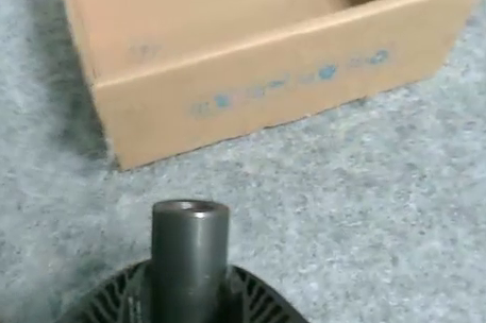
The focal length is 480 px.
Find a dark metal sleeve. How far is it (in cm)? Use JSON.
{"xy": [188, 268], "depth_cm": 11.5}
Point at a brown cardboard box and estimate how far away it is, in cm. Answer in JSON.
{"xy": [183, 27], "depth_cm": 24.7}
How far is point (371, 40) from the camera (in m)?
0.186
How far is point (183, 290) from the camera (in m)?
0.115
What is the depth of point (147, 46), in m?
0.242
